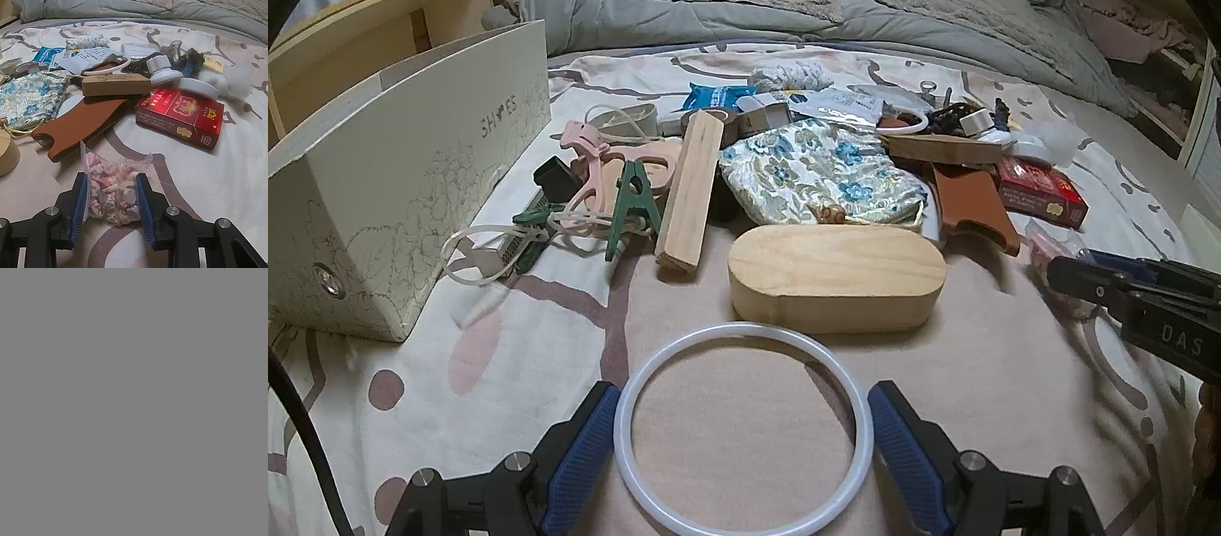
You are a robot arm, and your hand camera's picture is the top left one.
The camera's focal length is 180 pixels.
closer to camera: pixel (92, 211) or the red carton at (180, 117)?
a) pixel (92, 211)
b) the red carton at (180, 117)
a
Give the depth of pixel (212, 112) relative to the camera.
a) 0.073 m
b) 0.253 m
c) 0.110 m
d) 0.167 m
d
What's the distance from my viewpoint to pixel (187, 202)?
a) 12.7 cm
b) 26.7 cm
a
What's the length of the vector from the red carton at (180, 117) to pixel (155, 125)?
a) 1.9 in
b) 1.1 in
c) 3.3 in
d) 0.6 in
b
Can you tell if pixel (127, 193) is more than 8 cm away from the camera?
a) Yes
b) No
a
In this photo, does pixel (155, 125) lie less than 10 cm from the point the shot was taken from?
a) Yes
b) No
b
